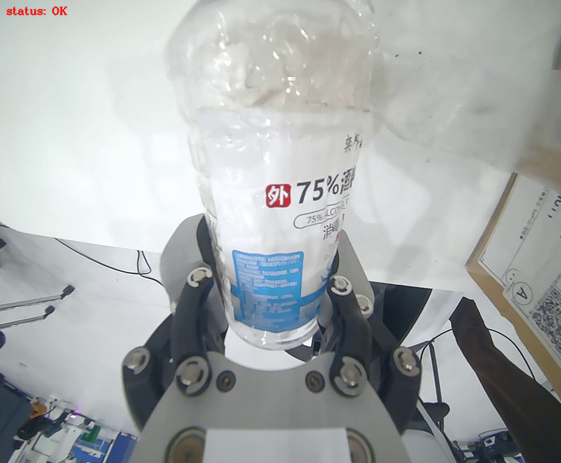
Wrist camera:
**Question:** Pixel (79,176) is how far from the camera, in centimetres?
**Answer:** 16.2 cm

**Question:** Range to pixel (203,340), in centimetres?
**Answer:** 7.0 cm

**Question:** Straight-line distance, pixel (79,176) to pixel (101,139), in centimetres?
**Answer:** 4.5 cm

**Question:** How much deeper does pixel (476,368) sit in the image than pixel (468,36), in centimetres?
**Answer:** 59.5 cm

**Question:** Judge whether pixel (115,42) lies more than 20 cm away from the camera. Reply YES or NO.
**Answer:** NO

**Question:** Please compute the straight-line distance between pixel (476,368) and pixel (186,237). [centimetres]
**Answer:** 109.4 cm

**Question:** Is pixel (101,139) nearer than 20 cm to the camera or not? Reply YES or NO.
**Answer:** YES

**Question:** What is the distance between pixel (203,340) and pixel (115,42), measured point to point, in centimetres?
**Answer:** 16.4 cm

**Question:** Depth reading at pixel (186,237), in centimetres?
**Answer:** 10.8 cm

